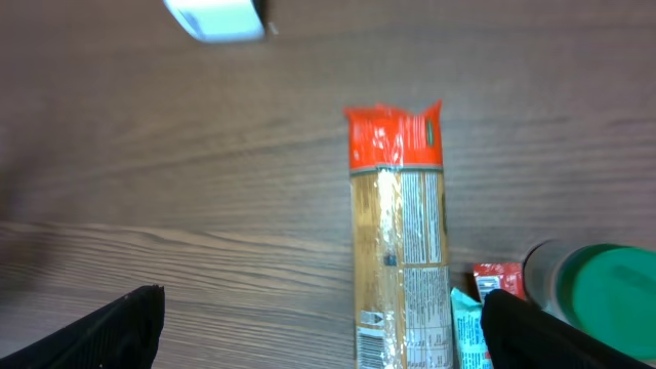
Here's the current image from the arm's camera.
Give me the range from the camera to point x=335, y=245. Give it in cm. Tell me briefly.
By my estimate, point x=335, y=245 is 32.1 cm from the camera.
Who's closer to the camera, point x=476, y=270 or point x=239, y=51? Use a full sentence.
Out of point x=476, y=270 and point x=239, y=51, closest to the camera is point x=476, y=270.
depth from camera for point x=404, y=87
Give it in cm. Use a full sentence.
From where the picture was taken, point x=404, y=87 is about 32.5 cm away.
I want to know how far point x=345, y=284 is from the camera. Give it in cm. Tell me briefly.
Measured from the camera, point x=345, y=284 is 31.5 cm away.
